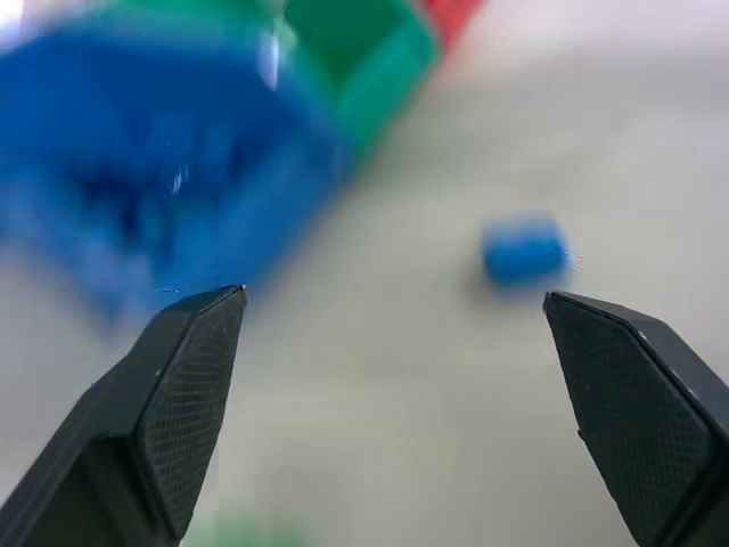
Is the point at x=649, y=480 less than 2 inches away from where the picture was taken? no
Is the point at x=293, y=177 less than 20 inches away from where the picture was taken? yes
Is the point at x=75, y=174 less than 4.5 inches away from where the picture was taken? no
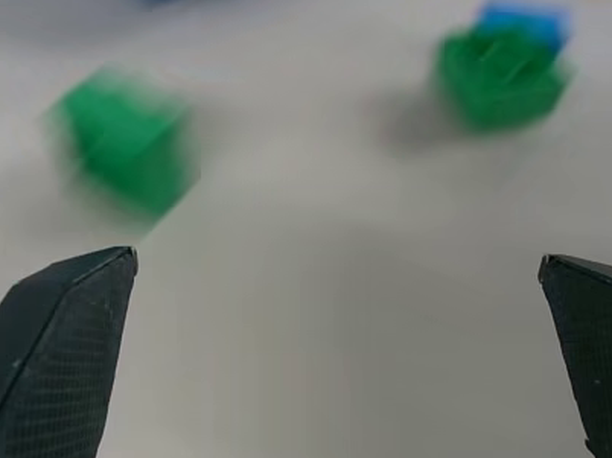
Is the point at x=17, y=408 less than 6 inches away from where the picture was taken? yes
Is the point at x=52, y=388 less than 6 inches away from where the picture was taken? yes
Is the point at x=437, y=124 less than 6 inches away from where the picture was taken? no
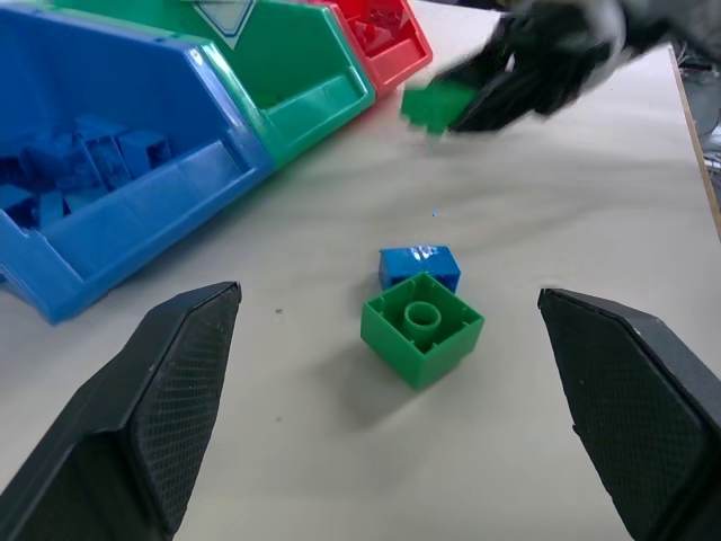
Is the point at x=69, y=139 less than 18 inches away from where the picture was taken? yes
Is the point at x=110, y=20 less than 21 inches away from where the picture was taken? yes
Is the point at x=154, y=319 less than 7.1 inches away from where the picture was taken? yes
